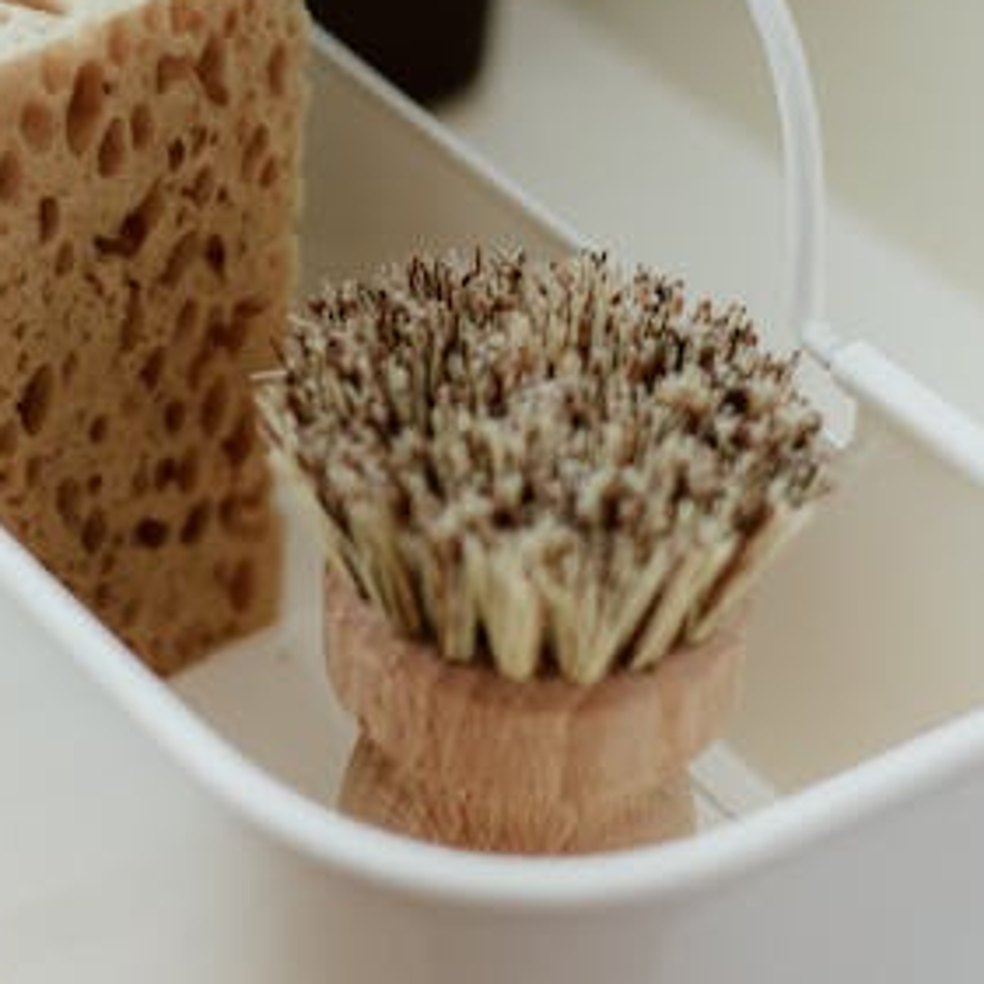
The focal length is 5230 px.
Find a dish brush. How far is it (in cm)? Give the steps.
Location: (541, 537)
Edges: (534, 264), (541, 845)
Apparent span = √((541 - 534)² + (845 - 264)²) = 581 px
True span ≈ 6.7 cm
Distance = focal length × true span / apparent span = 5230 × 6.7 / 581 = 60.3 cm
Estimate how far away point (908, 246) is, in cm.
78.8
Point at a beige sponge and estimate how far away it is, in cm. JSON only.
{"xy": [75, 225], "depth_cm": 65.9}
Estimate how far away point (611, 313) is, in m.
0.612
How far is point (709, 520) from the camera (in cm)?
58.8
